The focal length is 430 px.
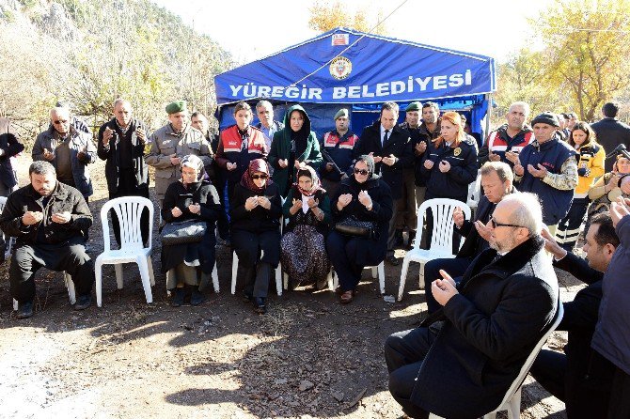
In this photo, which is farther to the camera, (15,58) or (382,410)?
(15,58)

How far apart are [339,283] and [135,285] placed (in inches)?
87.9

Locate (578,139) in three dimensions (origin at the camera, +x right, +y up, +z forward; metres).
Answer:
(3.17, 0.84, 5.15)

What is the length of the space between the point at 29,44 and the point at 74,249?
14.2 metres

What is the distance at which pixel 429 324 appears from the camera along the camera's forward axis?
2.66 meters

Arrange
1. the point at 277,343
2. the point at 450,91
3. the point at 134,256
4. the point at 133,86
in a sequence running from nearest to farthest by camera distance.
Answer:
1. the point at 277,343
2. the point at 134,256
3. the point at 450,91
4. the point at 133,86

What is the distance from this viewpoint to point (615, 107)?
22.6 ft

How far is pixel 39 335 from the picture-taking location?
3656mm

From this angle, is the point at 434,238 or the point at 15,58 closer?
the point at 434,238

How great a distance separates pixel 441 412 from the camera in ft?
6.76

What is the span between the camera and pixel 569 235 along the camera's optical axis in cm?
536

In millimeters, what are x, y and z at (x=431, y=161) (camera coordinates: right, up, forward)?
(1299, 542, 4793)

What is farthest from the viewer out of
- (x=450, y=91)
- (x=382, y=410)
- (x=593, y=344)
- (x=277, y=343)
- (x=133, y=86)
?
(x=133, y=86)

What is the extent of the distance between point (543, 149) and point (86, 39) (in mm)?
12650

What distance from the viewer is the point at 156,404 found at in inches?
110

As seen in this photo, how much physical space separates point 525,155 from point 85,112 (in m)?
12.0

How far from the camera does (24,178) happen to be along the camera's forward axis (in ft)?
31.2

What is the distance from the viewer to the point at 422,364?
2.21 meters

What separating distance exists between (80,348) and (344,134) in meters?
3.89

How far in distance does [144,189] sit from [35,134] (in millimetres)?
10449

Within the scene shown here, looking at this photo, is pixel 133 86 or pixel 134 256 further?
pixel 133 86

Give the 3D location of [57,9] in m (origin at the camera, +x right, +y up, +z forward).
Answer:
(-13.98, 10.86, 23.28)

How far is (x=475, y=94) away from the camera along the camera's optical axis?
6.13 meters
